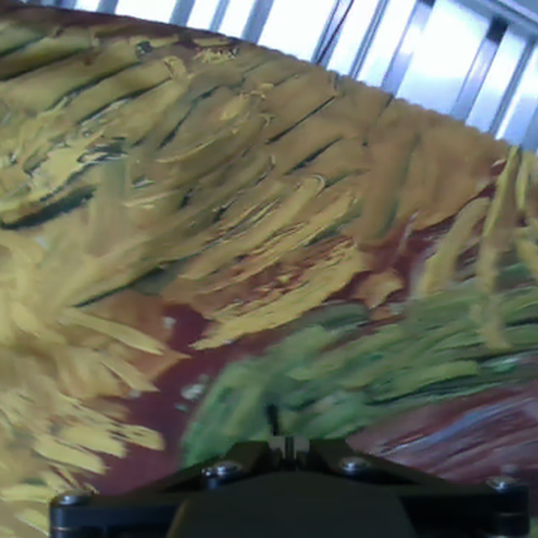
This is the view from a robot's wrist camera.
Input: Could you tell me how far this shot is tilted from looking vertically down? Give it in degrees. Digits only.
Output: 8
